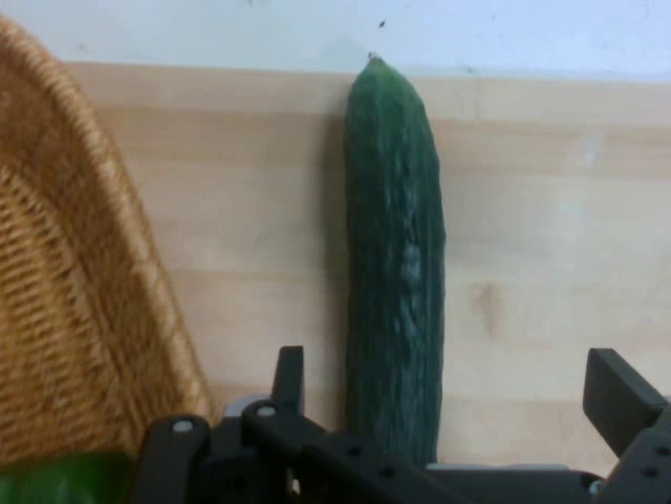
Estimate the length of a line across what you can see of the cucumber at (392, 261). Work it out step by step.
Physical size ≈ 4.0 cm
Edges: (349, 262), (443, 261)
Size in pixels = √((443 − 349)² + (262 − 261)²) = 94 px
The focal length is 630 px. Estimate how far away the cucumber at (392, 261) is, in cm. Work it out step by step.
Distance = focal length × physical size / size in pixels = 630 × 4.0 / 94 = 26.8 cm
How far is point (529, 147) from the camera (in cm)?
30.1
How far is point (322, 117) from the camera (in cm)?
30.3
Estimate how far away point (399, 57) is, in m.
0.307
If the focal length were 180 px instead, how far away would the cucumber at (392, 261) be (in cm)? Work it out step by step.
Distance = focal length × physical size / size in pixels = 180 × 4.0 / 94 = 7.7 cm
